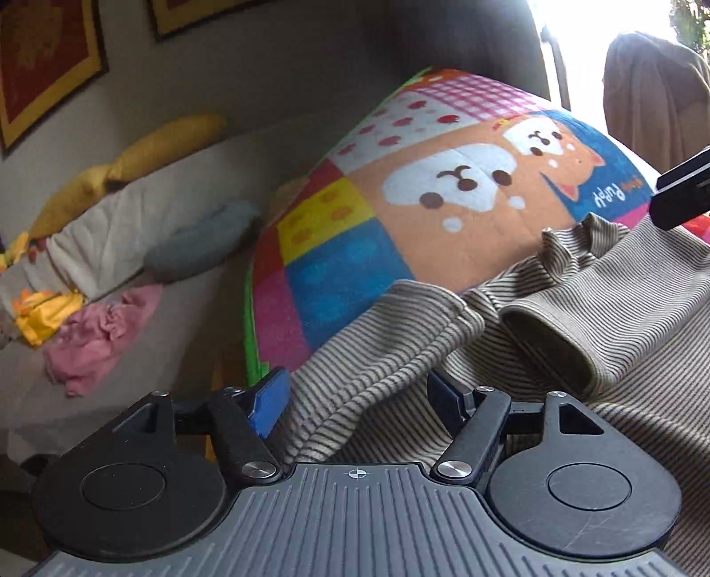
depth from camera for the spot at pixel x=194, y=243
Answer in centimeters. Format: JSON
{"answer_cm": 65.6}

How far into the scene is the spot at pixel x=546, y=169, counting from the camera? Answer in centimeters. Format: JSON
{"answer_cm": 31.7}

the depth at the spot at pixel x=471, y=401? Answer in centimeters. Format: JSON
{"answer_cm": 10.0}

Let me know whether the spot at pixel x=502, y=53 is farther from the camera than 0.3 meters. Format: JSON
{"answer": true}

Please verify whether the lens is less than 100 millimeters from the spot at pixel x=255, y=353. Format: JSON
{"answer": false}

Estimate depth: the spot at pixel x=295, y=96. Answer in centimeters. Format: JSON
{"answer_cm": 100.1}

